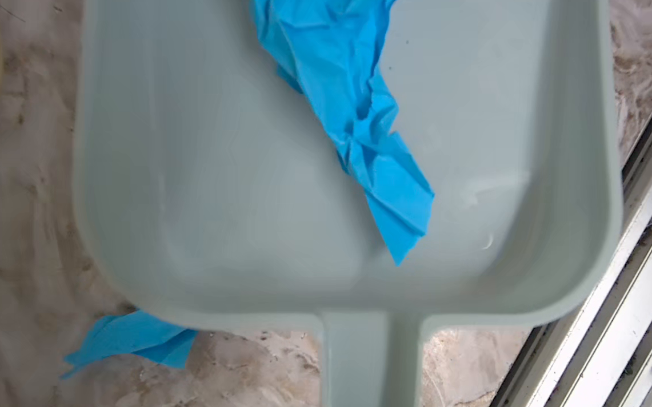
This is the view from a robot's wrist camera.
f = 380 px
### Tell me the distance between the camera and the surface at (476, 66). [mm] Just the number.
113

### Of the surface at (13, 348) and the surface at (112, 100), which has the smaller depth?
surface at (112, 100)

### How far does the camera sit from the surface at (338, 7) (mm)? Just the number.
99

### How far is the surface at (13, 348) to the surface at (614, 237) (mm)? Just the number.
257

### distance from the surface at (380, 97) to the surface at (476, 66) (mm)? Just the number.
34

